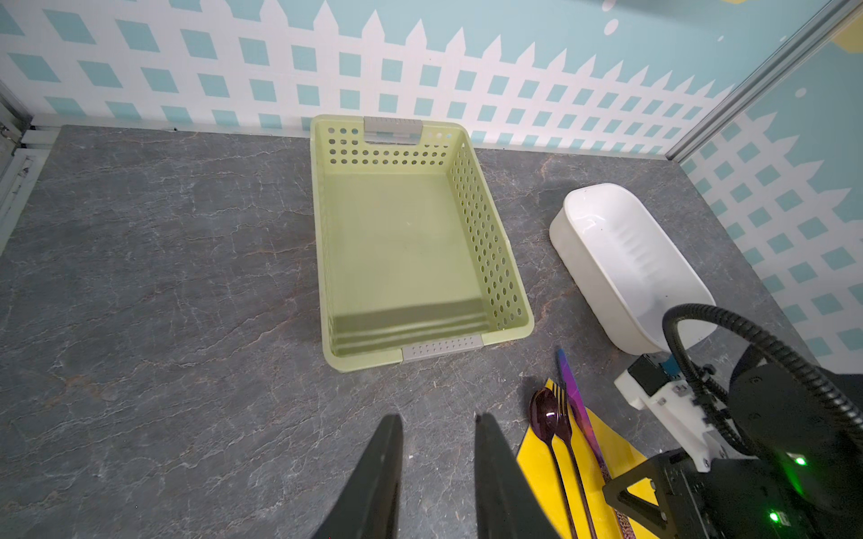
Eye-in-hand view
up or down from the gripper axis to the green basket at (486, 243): down
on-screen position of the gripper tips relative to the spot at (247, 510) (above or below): above
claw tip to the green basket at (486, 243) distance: 31 cm
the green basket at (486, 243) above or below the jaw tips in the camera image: above
